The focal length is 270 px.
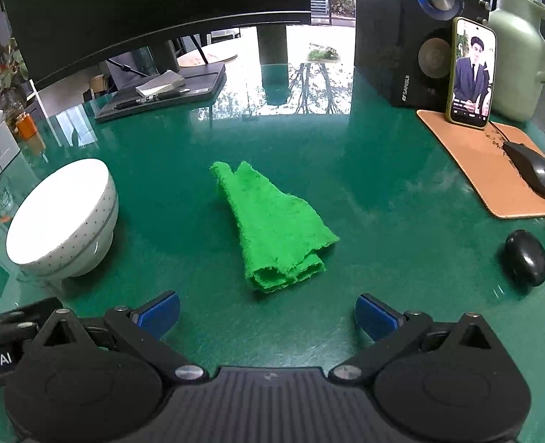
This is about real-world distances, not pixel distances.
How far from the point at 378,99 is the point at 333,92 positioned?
70 mm

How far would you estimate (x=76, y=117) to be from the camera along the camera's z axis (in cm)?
43.0

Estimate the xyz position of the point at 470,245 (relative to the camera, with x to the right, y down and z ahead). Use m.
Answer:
(0.163, 0.018, 0.179)

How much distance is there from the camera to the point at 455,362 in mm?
50

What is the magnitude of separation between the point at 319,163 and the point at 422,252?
0.411 feet

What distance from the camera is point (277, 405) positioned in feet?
0.146

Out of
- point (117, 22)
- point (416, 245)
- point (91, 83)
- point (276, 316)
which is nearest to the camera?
point (276, 316)

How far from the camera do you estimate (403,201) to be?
21.3cm

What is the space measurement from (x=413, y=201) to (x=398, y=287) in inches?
3.49

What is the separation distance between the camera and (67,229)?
0.136 meters

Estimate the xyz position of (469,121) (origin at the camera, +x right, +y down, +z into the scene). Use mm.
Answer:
(281, -146, 290)

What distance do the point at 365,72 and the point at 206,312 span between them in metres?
0.458

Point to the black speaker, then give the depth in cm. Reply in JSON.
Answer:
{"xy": [403, 45], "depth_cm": 26.7}

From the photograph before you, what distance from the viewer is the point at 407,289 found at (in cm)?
16.1

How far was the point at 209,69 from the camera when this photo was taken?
0.442 meters

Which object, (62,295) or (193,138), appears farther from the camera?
(193,138)

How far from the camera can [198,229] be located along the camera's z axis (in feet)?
0.677

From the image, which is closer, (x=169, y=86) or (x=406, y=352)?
(x=406, y=352)
